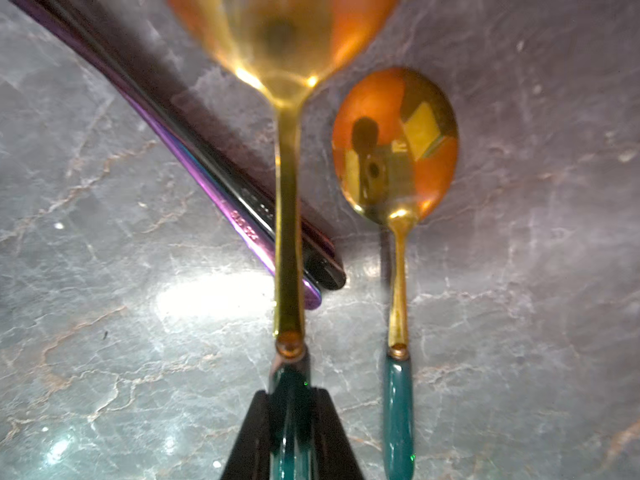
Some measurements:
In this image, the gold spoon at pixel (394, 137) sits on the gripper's right.
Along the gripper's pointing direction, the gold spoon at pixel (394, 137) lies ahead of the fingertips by 1.3 inches.
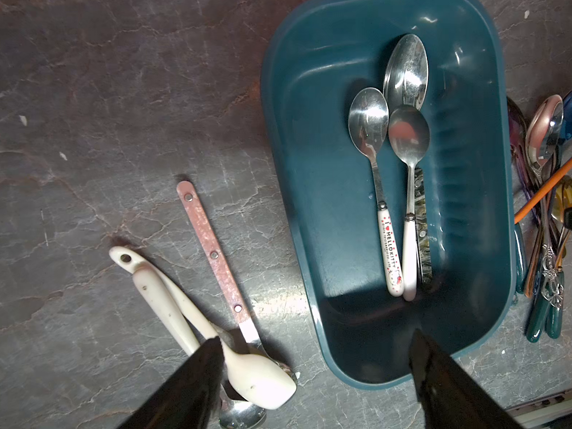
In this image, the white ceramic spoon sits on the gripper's left.
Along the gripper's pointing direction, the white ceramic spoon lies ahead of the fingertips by 2.2 inches.
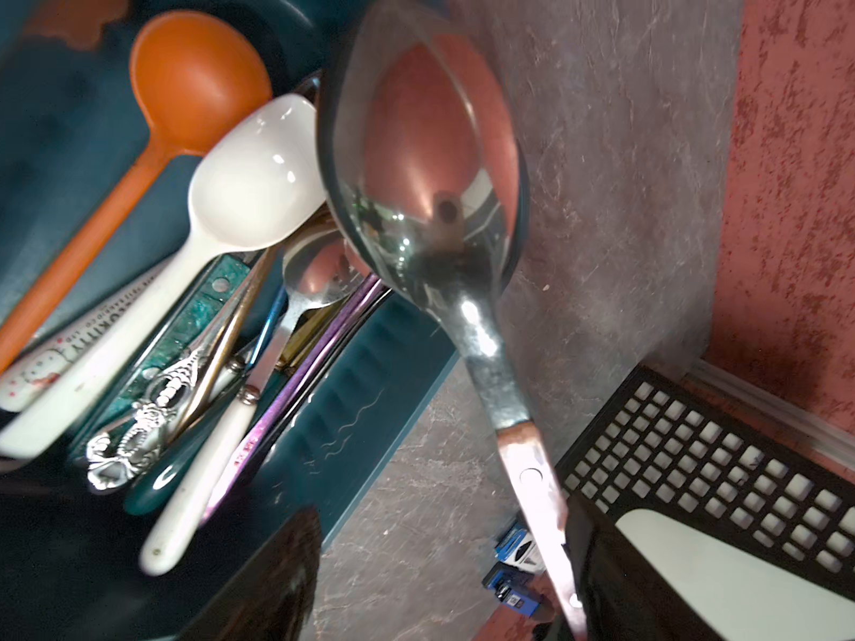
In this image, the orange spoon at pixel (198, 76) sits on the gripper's left.
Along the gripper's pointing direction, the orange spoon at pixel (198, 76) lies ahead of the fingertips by 3.1 inches.
